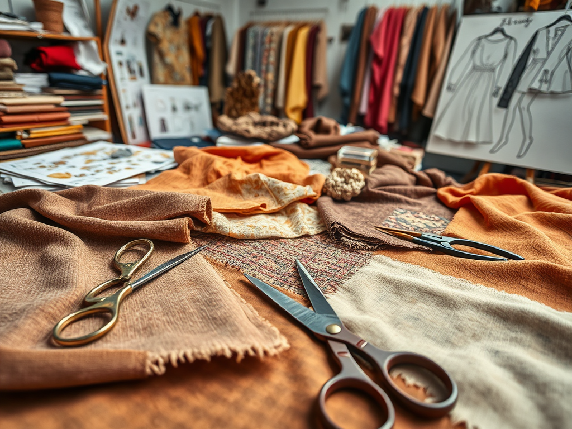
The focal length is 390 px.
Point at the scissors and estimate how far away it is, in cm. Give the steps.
Location: (118, 295)
Edges: (57, 342), (205, 246)
Size in pixels = sqrt((205 - 57)^2 + (342 - 246)^2) = 176 px
True size ≈ 18.6 cm
Depth = focal length * true size / size in pixels = 390 * 18.6 / 176 = 41.2 cm
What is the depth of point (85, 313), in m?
0.403
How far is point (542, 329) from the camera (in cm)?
41.0
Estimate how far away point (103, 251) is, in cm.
50.2
